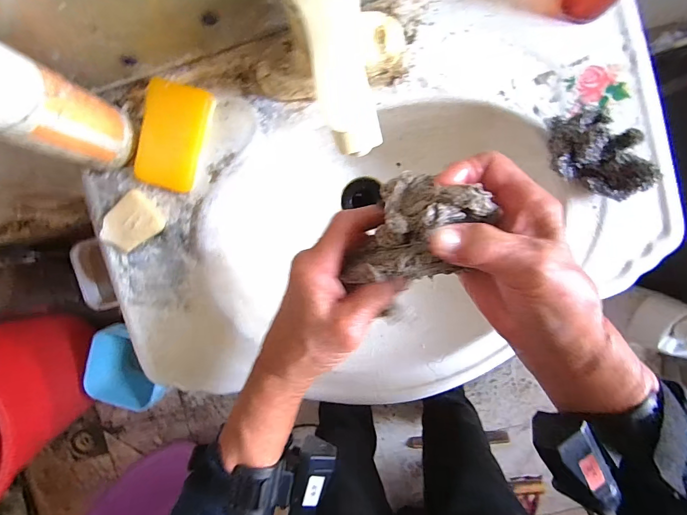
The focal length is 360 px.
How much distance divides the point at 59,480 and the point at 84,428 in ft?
0.898

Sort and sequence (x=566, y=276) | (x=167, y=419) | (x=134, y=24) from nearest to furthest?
(x=566, y=276)
(x=134, y=24)
(x=167, y=419)

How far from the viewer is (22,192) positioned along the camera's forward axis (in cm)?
59.4

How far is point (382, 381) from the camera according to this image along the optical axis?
1.283 feet

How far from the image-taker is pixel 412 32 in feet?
1.156

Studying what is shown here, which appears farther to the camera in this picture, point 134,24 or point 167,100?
point 167,100

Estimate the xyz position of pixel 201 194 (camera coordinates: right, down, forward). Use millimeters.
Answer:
(-149, -66, 372)

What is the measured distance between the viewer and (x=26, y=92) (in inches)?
9.81

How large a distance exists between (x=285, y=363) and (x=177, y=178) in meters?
0.228

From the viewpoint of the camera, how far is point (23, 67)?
245 millimetres

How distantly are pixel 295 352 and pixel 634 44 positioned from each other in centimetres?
42.3

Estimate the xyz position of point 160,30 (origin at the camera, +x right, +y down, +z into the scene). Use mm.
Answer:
(-154, -190, 297)

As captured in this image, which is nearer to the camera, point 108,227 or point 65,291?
point 108,227

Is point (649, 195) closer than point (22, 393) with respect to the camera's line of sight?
Yes

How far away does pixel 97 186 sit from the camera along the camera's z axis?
37.5 cm

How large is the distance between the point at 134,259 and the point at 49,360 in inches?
30.52

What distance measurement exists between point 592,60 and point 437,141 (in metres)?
0.159

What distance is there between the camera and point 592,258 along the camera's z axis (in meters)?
0.372

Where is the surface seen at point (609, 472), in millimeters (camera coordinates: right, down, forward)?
(182, 147, 247)

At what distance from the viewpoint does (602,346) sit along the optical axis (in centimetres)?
23.8

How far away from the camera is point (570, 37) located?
1.151ft

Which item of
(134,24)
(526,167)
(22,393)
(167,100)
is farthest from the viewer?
(22,393)

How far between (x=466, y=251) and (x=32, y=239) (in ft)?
3.112
